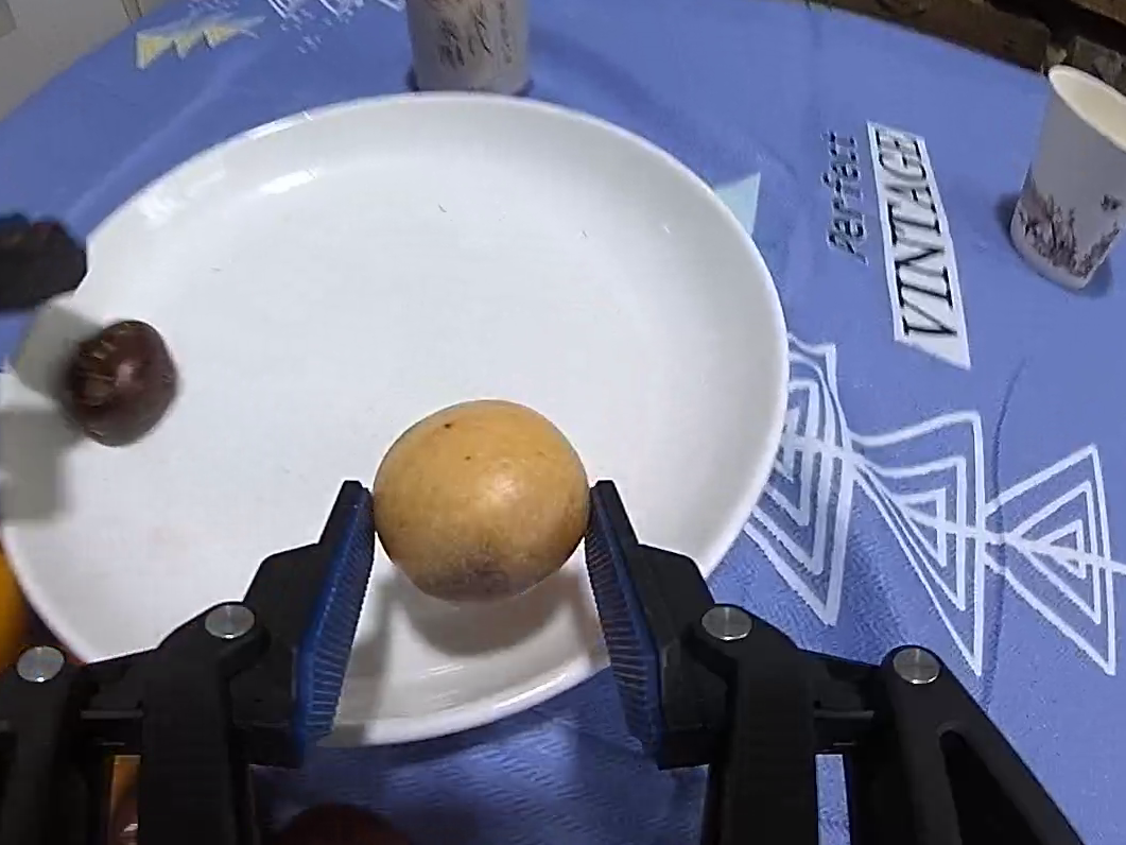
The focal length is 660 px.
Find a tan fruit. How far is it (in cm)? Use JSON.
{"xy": [483, 499], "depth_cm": 10.6}
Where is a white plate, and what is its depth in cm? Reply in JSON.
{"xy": [478, 269], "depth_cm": 24.3}
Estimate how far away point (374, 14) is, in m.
0.447
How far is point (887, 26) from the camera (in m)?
0.390
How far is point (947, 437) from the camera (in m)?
0.179
